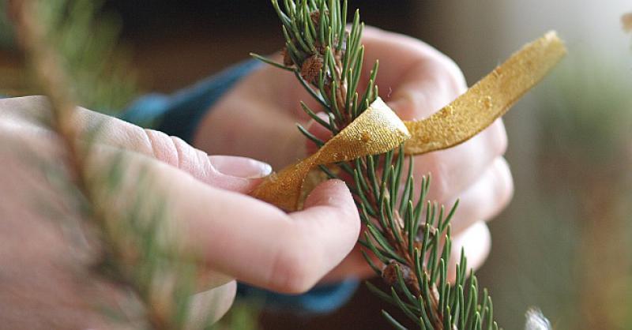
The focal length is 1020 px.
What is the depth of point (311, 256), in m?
0.196
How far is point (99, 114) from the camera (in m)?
0.152
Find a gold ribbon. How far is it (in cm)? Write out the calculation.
Pixel: (422, 131)
Edge pixels: (253, 195), (564, 53)
Size in the image = √((564 − 253)² + (195 − 53)²) = 342 px
Real size ≈ 8.0 cm
Distance = focal length × real size ÷ size in the image = 1020 × 8.0 ÷ 342 = 23.9 cm
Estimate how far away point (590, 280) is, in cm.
25.0
